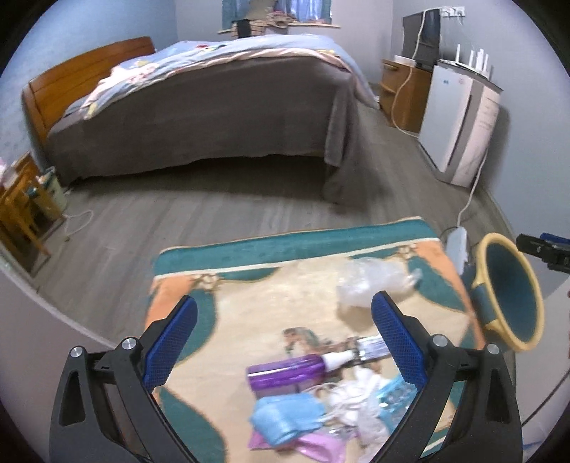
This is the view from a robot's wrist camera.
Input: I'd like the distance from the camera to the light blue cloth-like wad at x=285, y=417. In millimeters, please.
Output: 159 mm
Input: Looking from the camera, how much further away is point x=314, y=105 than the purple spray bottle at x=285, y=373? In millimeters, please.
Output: 360 mm
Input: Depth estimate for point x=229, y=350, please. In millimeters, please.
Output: 249 mm
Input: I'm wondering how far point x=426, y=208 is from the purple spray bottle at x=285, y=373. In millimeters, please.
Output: 822 mm
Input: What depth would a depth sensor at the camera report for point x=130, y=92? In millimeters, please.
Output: 586 mm
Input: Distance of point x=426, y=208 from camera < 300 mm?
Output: no
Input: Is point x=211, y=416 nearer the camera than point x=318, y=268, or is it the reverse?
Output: point x=211, y=416
